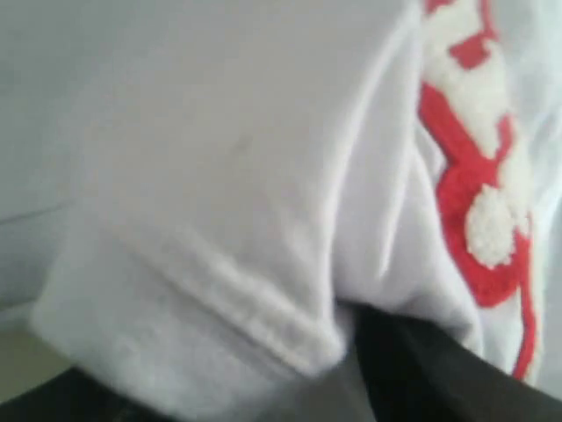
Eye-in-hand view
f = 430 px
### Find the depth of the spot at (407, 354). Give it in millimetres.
about 82 mm

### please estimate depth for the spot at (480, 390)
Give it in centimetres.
about 6.7 cm

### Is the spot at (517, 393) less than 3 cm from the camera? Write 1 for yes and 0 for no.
0

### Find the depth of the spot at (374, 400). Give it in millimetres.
about 103 mm

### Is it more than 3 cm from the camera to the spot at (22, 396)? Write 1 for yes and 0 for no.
1

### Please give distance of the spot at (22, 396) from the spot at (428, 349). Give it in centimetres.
about 6.7 cm

